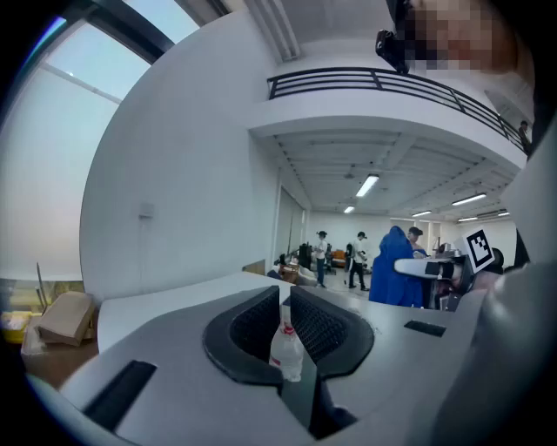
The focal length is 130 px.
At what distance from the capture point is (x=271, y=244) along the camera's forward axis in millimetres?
2343

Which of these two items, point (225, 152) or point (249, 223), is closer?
point (225, 152)

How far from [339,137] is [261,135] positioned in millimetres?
1089

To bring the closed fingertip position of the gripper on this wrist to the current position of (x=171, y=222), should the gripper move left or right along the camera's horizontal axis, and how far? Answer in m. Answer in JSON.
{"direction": "left", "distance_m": 0.739}

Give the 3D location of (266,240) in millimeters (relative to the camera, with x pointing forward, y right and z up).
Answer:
(2169, -245, -322)

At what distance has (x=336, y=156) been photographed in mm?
2079

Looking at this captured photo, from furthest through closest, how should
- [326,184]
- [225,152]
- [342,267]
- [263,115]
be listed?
[342,267], [326,184], [263,115], [225,152]

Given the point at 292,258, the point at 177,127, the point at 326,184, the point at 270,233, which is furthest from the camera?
the point at 292,258

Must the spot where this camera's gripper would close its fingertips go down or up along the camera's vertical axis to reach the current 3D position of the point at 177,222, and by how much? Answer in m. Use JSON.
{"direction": "up", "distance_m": 0.047}

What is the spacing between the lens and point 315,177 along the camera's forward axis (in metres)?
3.047

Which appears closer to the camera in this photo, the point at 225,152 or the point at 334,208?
the point at 225,152

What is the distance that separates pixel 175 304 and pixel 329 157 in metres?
2.696

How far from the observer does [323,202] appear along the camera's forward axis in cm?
519.9

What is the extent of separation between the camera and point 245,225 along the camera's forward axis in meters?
1.577

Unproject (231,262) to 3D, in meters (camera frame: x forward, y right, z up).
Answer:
(1.362, -0.545, -0.452)

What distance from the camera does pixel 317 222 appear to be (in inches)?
228.86

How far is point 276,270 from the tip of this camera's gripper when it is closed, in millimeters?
2893

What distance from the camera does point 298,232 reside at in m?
4.980

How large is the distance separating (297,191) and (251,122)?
8.068 feet

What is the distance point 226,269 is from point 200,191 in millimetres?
826

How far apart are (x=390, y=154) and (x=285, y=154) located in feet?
5.838

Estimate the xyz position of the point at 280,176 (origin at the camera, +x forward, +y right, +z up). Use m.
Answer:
(2.437, -0.015, 0.866)

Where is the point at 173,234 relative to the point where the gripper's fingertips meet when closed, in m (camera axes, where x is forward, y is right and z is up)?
(0.636, -0.740, -0.036)

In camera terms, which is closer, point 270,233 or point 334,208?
point 270,233

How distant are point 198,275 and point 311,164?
100.73 inches

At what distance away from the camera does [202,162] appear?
2.959 ft

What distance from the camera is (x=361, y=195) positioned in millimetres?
2944
